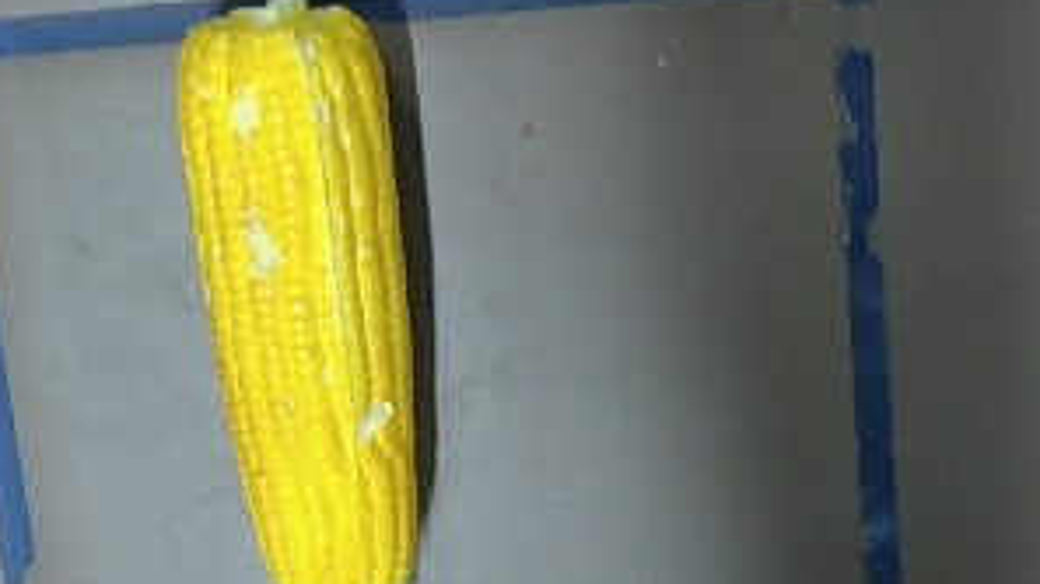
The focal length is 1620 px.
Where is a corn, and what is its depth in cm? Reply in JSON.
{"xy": [281, 89], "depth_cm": 36.7}
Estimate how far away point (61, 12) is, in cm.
41.1
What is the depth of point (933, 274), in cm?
42.4
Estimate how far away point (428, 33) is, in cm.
41.2
